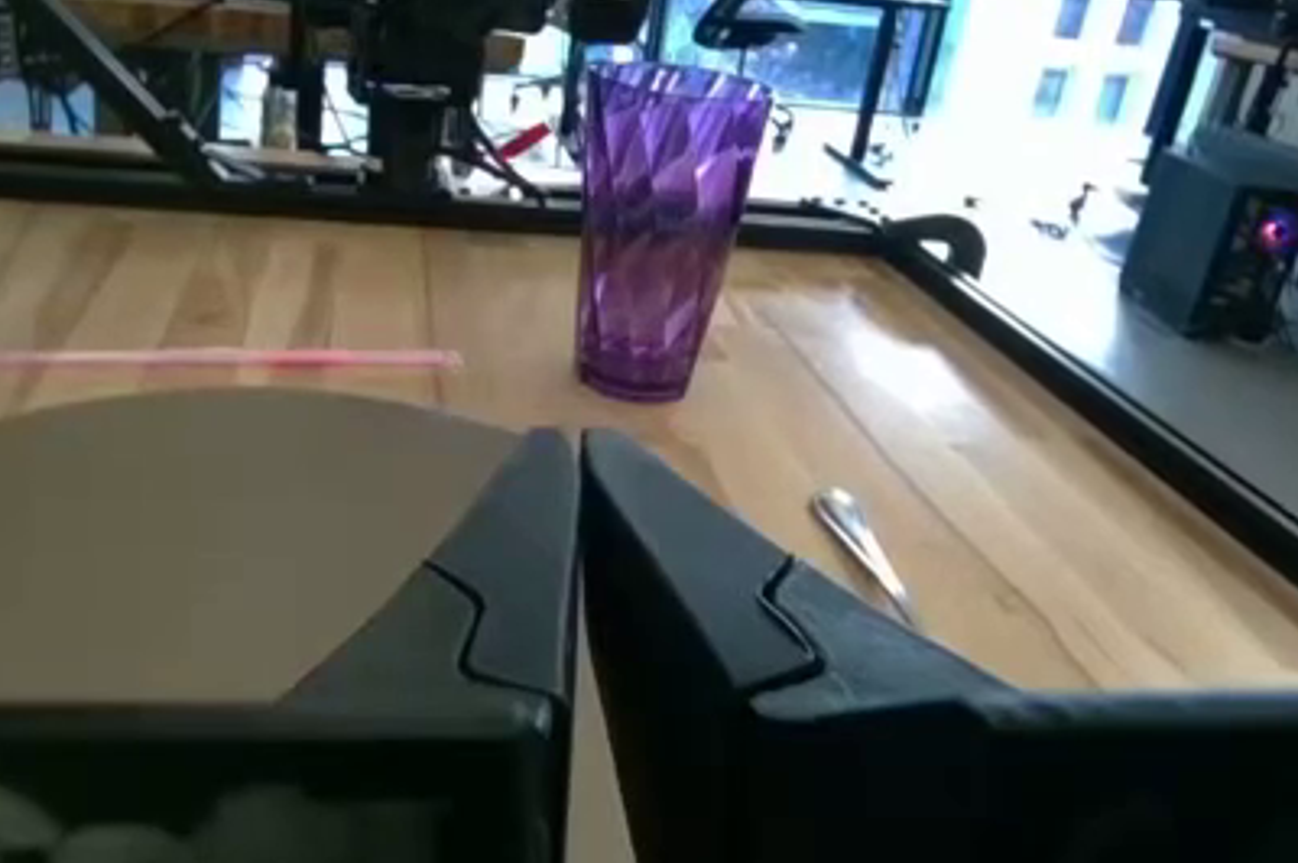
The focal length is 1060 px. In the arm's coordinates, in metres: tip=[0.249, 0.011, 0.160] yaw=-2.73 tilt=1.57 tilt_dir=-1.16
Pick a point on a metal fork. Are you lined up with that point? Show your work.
Metal fork: at (838, 510)
Going straight down, the gripper lands: below the image
Error right in the image: about 0.147 m
Error up in the image: about 0.295 m
Image right, in the arm's axes = (cos(yaw), sin(yaw)) = (cos(-2.73), sin(-2.73)) = (-0.916, -0.400)
Image up, in the arm's axes = (-sin(yaw), cos(yaw)) = (0.400, -0.916)
Move = error right * image right + error up * image up = 0.147 * (-0.916, -0.400) + 0.295 * (0.400, -0.916) = (-0.017, -0.329) m
New position = tip + move = (0.249, 0.011) + (-0.017, -0.329) = (0.232, -0.318) m
Distance to move = sqrt((-0.017)^2 + (-0.329)^2) = 0.329 m
Lined up (within 0.02 m)? 0.329 >= 0.02, so no
